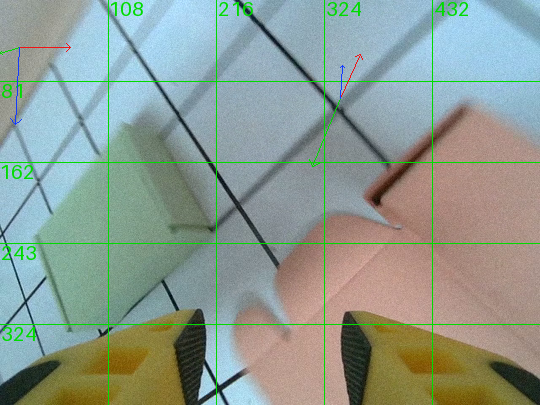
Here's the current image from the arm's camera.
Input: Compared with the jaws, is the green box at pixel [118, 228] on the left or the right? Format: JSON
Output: {"value": "left"}
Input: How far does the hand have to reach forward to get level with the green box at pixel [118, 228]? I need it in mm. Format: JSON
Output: {"value_mm": 153}
